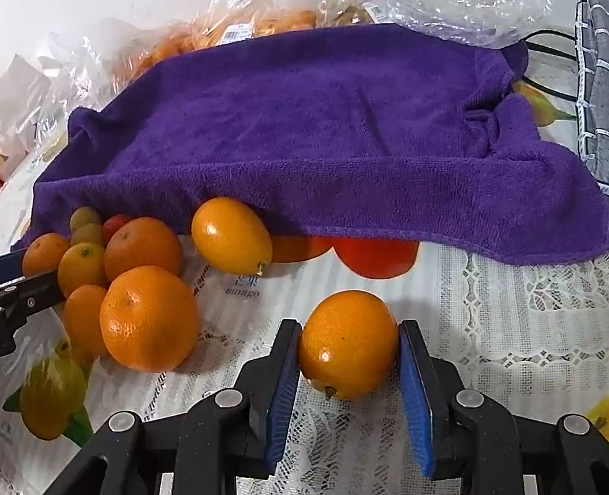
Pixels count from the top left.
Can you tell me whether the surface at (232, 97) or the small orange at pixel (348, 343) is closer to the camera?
The small orange at pixel (348, 343).

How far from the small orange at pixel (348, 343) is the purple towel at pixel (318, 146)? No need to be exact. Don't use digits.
Fourteen centimetres.

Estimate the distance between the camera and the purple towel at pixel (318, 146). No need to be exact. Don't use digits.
Twenty-one centimetres.

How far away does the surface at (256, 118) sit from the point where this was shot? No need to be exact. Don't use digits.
Twenty-five centimetres.

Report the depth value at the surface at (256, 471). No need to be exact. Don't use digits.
Six centimetres.

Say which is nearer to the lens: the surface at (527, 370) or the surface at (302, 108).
The surface at (527, 370).

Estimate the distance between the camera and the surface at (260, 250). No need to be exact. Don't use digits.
Fifteen centimetres.

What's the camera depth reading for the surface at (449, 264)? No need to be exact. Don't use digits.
Fourteen centimetres.

